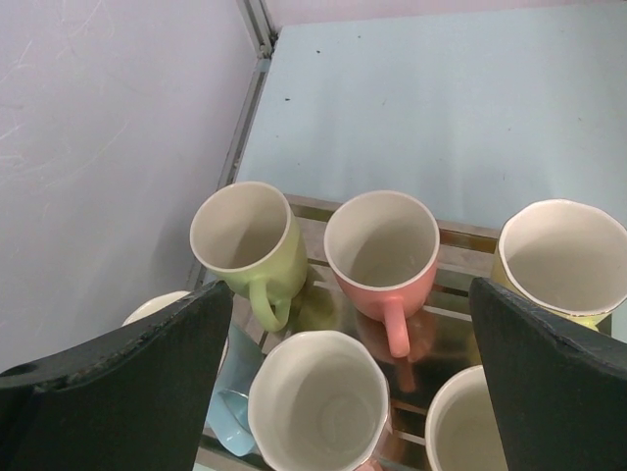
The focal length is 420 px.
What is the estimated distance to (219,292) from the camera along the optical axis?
0.141 metres

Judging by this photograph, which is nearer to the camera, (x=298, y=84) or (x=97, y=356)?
(x=97, y=356)

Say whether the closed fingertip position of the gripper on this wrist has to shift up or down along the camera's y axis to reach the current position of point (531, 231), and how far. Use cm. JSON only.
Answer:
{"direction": "up", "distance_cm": 2.2}

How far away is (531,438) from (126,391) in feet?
0.296

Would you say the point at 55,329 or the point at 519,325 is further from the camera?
the point at 55,329

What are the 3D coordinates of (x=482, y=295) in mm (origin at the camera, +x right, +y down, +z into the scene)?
(54, 19, 131)

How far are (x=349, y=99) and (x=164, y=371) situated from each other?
471 mm

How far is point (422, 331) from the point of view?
357 millimetres

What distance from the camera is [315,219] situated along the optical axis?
1.450 ft

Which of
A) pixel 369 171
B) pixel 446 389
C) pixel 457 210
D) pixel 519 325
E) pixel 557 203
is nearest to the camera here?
pixel 519 325

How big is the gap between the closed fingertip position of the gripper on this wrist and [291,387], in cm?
17.5

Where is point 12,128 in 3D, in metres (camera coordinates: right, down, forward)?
(-0.204, -0.073, 0.306)

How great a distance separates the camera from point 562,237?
0.282 m

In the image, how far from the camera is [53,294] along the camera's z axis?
339mm

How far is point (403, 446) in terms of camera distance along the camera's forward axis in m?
0.317

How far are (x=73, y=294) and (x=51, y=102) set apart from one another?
5.87 inches

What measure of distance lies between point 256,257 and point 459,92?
1.007 ft

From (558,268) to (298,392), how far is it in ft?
0.710

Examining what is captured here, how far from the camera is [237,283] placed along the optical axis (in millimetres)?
321

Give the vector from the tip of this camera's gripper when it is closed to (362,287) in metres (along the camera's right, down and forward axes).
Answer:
(0.021, 0.016, 0.131)

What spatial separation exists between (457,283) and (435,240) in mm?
107

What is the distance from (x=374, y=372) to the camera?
24.1cm

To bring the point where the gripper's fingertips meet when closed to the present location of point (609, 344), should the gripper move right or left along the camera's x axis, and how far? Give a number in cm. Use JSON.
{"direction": "right", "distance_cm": 4.9}

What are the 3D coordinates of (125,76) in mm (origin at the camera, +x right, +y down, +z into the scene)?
(-171, -147, 403)

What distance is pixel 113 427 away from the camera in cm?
8.1

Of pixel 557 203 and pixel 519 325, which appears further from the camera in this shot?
pixel 557 203

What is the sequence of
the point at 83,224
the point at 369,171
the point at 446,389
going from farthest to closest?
the point at 369,171 → the point at 83,224 → the point at 446,389
